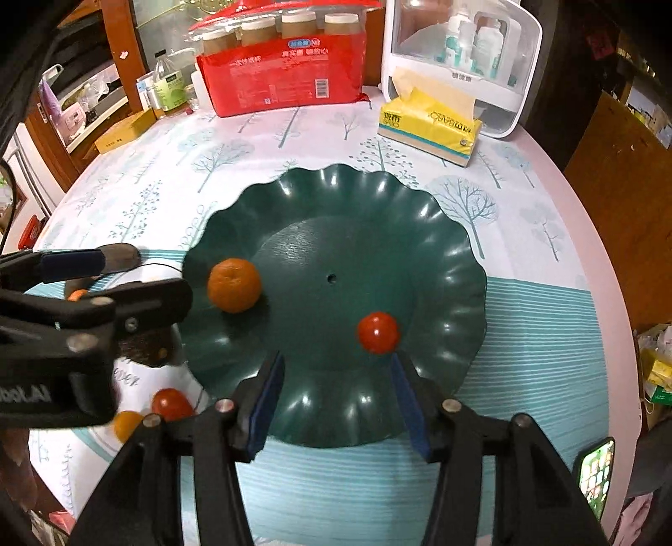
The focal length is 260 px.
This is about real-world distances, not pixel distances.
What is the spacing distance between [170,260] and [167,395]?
141 millimetres

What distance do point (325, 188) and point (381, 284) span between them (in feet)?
0.367

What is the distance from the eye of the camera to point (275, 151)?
30.0 centimetres

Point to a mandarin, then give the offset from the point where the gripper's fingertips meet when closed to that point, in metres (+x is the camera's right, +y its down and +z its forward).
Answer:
[234, 286], offset (-0.071, -0.038, 0.036)

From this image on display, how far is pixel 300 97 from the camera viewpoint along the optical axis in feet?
1.180

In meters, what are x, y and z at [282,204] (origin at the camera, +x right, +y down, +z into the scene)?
(-0.052, -0.080, 0.230)

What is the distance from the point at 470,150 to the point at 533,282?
17.9 centimetres

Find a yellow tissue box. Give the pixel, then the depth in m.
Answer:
(428,126), 0.266 m

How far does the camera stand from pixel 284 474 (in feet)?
0.446

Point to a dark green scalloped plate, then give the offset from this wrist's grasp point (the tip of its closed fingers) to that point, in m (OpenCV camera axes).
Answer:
(357,235), offset (0.016, -0.082, 0.089)

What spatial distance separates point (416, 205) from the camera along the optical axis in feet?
0.714

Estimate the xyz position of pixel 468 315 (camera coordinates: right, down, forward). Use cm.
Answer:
(9.2, 1.9, 16.3)

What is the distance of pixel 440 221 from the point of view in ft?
0.678

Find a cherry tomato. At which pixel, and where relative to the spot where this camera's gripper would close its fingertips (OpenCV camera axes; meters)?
(378, 332), offset (0.024, -0.010, 0.026)

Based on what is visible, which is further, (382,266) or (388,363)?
(382,266)

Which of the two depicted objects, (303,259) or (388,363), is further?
(303,259)

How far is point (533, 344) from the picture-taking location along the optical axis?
173mm

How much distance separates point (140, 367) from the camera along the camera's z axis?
167mm

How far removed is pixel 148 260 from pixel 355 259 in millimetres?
217

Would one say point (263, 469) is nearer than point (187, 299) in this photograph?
No

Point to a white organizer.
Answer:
(462, 55)

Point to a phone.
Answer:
(596, 475)

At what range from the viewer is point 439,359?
0.503 ft
